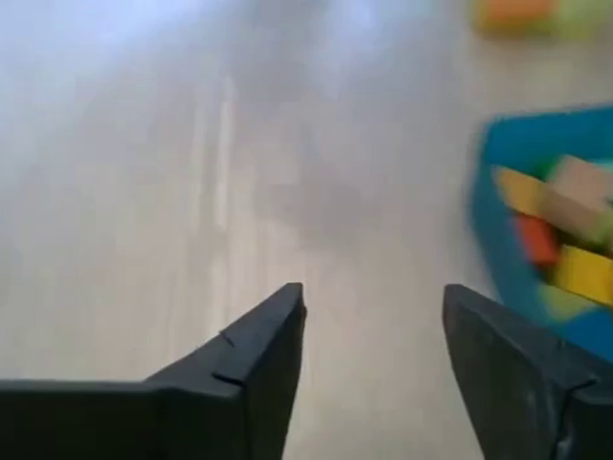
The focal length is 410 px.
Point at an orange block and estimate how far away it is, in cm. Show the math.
Pixel: (534, 231)
Endpoints: (528, 217), (548, 263)
Span in pixels = sqrt((548 - 528)^2 + (263 - 217)^2) = 50 px
Real span ≈ 3.2 cm
Depth = focal length * real span / span in pixels = 410 * 3.2 / 50 = 26.2 cm
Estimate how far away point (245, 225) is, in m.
0.309
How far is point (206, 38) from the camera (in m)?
0.402
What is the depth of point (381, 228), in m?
0.304
